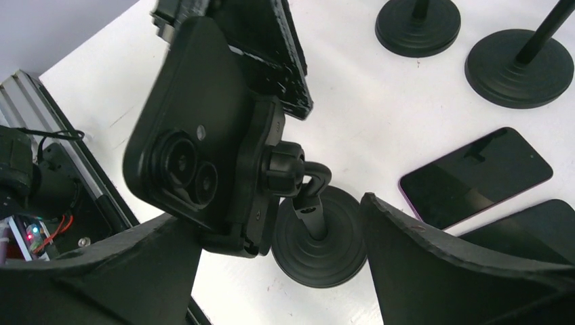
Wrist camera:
So how far is the black metal stand at (x=520, y=62) from the phone at (x=496, y=167), in cm? Answer in JSON.
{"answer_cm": 14.1}
11cm: is the phone at (x=496, y=167) wider than that? Answer in JSON.
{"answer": false}
Let me know the depth of the black metal stand at (x=520, y=62). I need it in cm. Answer in JSON.
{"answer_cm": 34.9}
